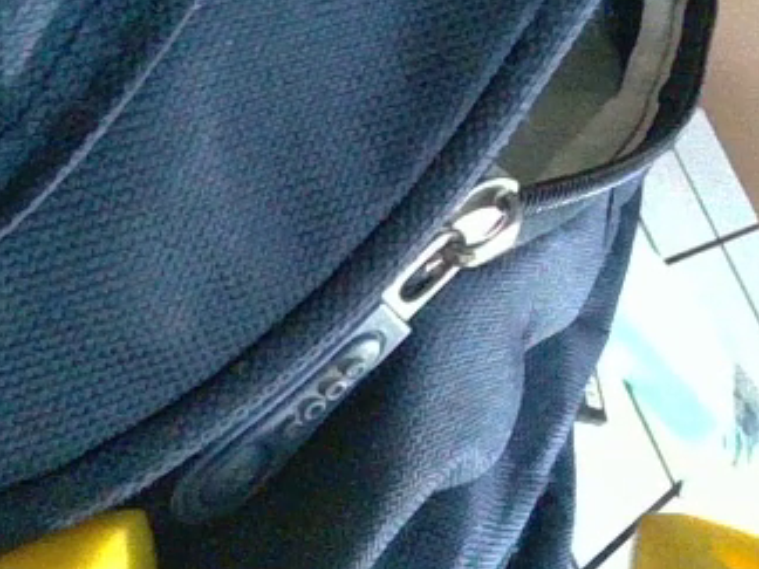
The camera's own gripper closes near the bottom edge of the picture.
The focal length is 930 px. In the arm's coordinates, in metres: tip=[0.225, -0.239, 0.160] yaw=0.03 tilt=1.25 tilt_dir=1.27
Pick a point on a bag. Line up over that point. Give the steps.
Bag: at (43, 202)
Spot straight below the gripper: (389, 557)
Gap right in the picture: about -0.047 m
Gap up in the picture: about 0.015 m
Picture right, in the arm's axes = (cos(yaw), sin(yaw)) = (cos(0.03), sin(0.03)) = (1.000, 0.030)
Picture up, in the arm's axes = (-sin(yaw), cos(yaw)) = (-0.030, 1.000)
Move = gap right * picture right + gap up * picture up = -0.047 * (1.000, 0.030) + 0.015 * (-0.030, 1.000) = (-0.047, 0.014) m
Goal = tip + move = (0.225, -0.239) + (-0.047, 0.014) = (0.178, -0.225) m
Distance to move = sqrt((-0.047)^2 + 0.014^2) = 0.049 m
Already lined up (within 0.02 m)? 0.049 >= 0.02, so no
